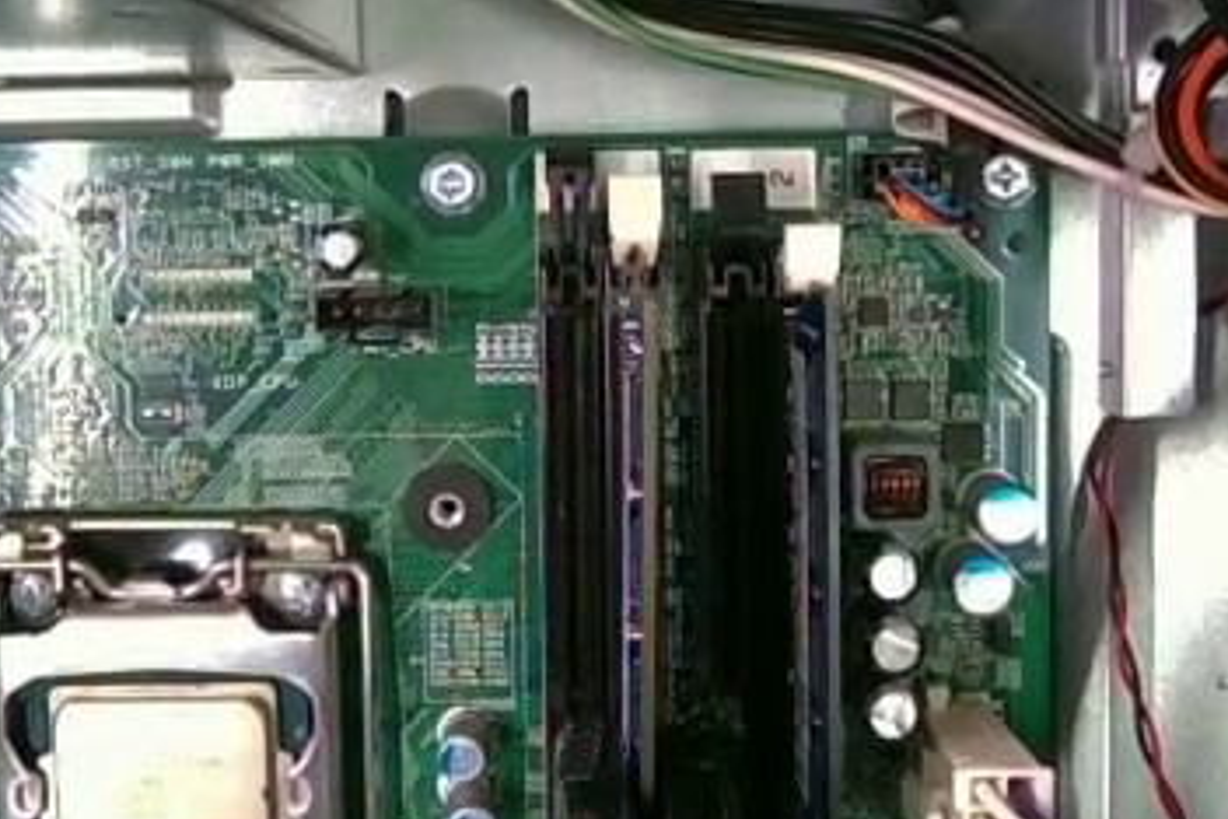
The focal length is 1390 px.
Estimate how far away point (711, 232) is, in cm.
17.6
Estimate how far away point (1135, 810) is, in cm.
19.5
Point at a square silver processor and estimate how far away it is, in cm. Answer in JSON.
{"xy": [166, 771], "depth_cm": 18.1}
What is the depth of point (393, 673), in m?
0.186
